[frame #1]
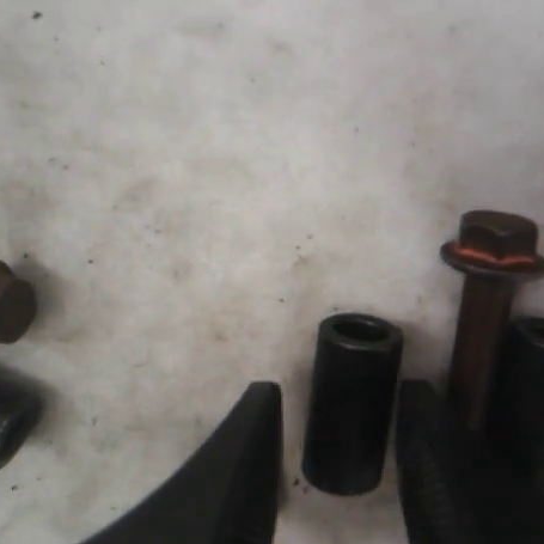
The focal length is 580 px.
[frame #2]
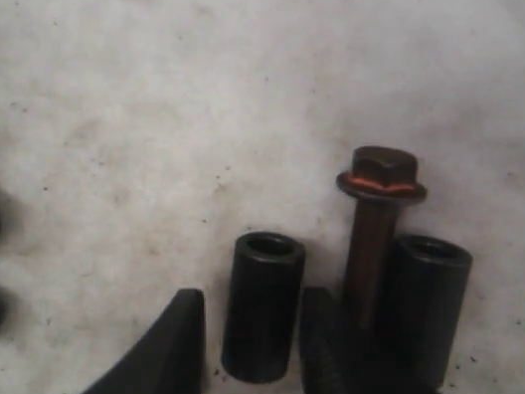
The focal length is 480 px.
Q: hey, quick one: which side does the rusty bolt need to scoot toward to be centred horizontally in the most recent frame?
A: left
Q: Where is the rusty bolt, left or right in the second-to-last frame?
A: right
